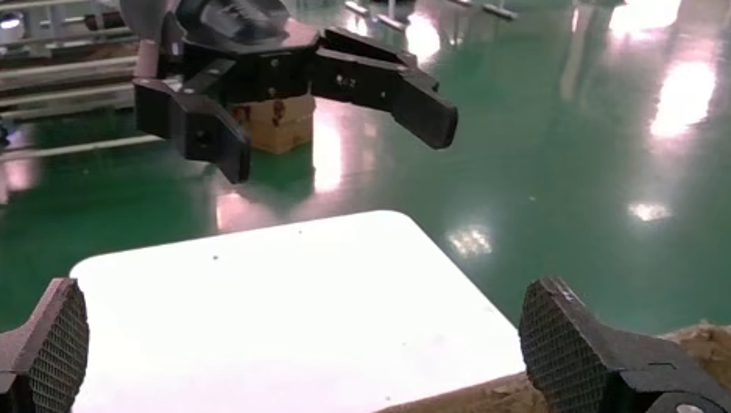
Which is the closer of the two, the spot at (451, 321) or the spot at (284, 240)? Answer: the spot at (451, 321)
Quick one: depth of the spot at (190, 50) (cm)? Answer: 37.1 centimetres
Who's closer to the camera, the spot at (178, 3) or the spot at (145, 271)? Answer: the spot at (178, 3)
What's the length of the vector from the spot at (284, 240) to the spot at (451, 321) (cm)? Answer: 32.3 centimetres
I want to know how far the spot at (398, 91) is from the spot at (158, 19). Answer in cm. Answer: 15.6 centimetres
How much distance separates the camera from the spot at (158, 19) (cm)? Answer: 40.7 centimetres
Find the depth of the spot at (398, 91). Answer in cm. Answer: 37.0 centimetres
